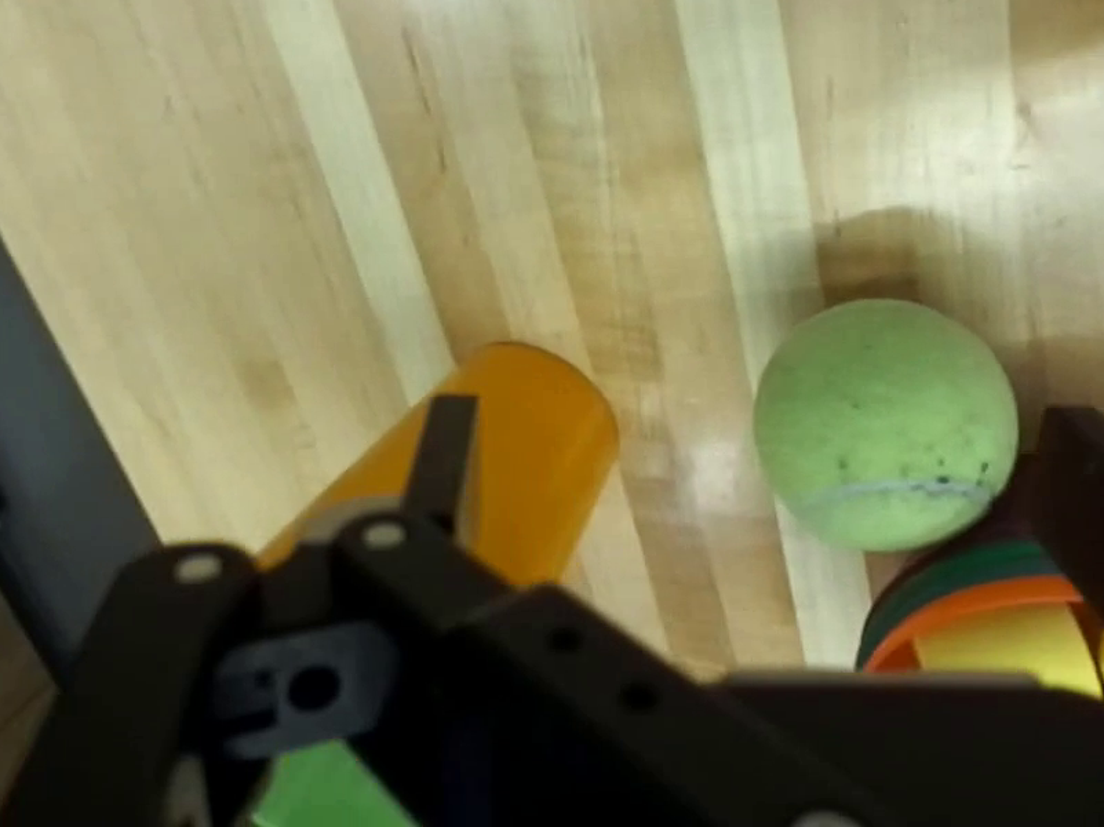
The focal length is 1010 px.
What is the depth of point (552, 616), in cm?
9.2
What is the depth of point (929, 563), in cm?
26.5
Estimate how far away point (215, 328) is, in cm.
39.4
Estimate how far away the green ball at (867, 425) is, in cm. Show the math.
Physical size: about 6.2 cm
Endpoints: (754, 425), (1017, 425)
Size in pixels = 1017 - 754 = 263 px
Distance from the camera = focal length * physical size / size in pixels = 1010 * 6.2 / 263 = 23.8 cm
